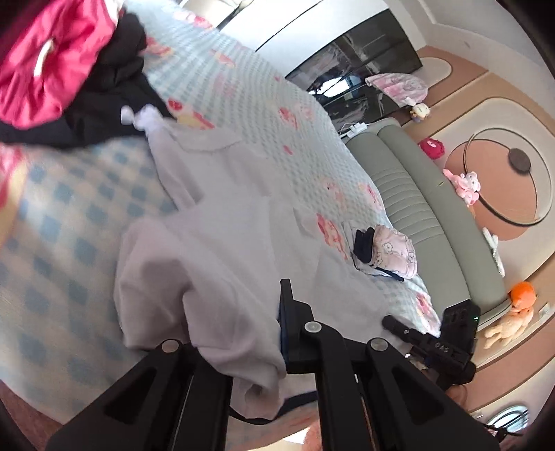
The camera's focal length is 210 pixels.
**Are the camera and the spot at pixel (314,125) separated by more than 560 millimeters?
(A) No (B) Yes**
(B) Yes

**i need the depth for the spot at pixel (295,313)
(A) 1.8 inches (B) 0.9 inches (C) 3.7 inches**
(C) 3.7 inches

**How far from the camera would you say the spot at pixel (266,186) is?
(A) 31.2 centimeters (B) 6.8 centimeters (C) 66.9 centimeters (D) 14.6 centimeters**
(A) 31.2 centimeters

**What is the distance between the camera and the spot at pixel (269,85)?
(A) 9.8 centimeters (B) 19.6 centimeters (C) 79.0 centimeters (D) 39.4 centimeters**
(C) 79.0 centimeters

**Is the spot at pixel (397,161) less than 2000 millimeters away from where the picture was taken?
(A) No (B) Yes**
(B) Yes

